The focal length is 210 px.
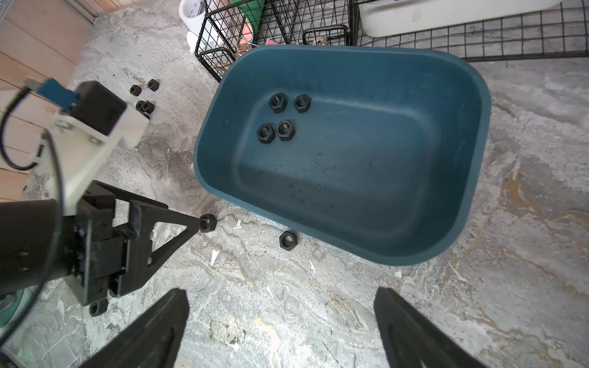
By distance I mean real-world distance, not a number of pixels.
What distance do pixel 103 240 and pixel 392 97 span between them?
0.30 meters

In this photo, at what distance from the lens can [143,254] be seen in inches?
6.59

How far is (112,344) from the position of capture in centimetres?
6.3

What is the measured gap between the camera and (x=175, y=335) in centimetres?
8.5

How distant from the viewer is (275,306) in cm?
22.3

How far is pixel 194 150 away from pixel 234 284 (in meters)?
0.15

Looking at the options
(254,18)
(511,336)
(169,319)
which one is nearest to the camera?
(169,319)

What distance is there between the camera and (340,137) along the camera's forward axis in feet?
0.80

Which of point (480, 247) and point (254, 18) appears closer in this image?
point (480, 247)

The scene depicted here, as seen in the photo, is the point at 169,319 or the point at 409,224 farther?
the point at 409,224

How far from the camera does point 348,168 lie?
23.2 centimetres

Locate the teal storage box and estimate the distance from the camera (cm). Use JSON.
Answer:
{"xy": [414, 178], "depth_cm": 20.8}

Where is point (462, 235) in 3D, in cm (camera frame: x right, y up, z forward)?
(16.1, -4.5, 18.5)

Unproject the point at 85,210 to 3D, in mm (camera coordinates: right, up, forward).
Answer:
(-142, -20, 147)

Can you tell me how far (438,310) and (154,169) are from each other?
1.318ft

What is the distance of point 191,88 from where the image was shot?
0.36m

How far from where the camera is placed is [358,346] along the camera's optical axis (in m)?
0.19

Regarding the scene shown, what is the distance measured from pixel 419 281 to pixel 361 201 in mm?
83
